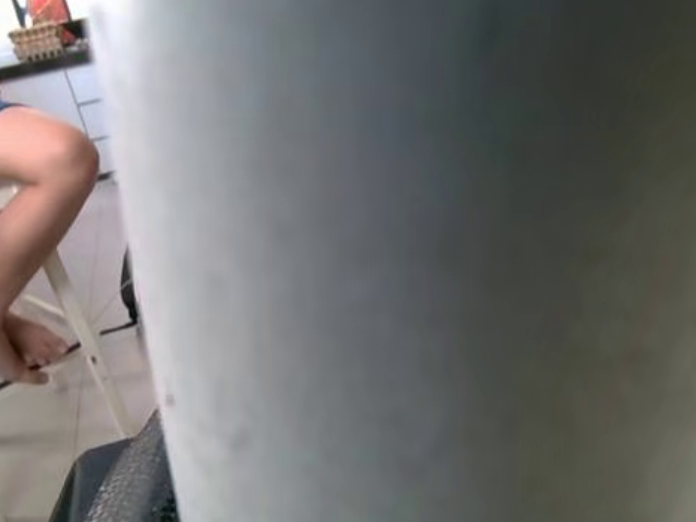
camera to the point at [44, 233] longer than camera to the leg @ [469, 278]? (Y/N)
Y.
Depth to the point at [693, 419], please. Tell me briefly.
Somewhere near 55 millimetres.
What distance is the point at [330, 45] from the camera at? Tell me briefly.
Close to 42 millimetres.
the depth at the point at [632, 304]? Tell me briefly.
Somewhere near 49 millimetres.
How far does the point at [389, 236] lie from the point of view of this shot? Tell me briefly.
47 millimetres or so.
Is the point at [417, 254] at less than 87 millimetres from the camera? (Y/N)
Y.
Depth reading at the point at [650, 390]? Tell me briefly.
52 millimetres from the camera.
